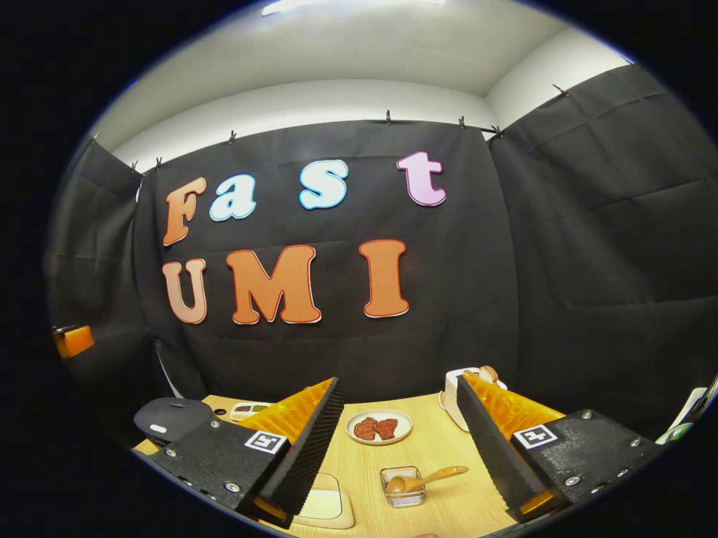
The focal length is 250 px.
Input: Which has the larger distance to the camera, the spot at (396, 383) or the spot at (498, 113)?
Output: spot at (498, 113)
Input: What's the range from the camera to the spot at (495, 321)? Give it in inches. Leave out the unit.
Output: 33.2
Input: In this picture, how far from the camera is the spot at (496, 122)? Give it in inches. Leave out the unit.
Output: 44.8
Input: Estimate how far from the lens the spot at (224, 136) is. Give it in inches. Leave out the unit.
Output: 36.4
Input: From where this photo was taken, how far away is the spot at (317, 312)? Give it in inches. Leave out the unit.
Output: 33.9
